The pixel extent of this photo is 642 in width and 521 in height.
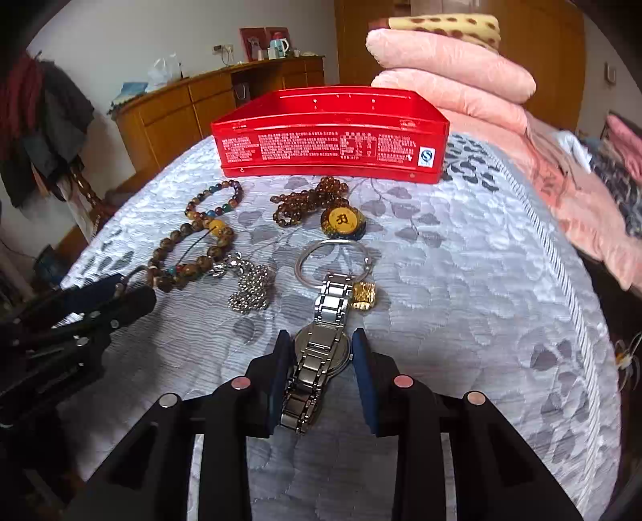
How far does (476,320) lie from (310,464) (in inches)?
4.75

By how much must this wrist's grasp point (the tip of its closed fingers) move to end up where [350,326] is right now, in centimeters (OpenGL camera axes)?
(1.5, 0.8, -0.4)

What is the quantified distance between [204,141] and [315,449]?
49.9 centimetres

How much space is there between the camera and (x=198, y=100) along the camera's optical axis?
47.21 inches

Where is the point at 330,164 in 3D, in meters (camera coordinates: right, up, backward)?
(0.009, 0.109, -0.231)

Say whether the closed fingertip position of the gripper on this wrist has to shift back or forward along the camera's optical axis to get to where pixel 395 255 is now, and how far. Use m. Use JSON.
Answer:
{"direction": "forward", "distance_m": 0.035}

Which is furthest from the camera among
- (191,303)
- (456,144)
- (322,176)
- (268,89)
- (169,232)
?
(268,89)

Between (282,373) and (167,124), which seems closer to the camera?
(282,373)

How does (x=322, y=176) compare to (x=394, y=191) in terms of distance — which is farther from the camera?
(x=322, y=176)

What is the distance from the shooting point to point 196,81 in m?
1.103

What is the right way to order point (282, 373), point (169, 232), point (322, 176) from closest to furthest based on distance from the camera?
point (282, 373), point (169, 232), point (322, 176)

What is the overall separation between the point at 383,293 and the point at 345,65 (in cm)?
437.8

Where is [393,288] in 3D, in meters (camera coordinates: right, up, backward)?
(0.044, -0.009, -0.147)

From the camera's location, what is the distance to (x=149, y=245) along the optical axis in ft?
0.633

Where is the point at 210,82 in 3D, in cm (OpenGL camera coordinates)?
(-76.4, 132.6, -119.7)

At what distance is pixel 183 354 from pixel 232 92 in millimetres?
1975

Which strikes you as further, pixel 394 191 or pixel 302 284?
pixel 394 191

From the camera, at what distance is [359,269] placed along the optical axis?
0.159 meters

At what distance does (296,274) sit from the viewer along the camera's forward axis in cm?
15.8

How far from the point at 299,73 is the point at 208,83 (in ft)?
3.730

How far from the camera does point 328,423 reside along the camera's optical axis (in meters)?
0.099

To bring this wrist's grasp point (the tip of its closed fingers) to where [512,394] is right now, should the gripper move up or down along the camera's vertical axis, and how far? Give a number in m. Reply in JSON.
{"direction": "down", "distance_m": 0.030}

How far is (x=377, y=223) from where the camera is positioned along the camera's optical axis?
18.7 cm

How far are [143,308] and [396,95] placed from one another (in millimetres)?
451

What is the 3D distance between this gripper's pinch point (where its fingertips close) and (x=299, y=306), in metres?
0.026

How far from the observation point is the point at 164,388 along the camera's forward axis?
109 millimetres

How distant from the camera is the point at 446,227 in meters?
0.180
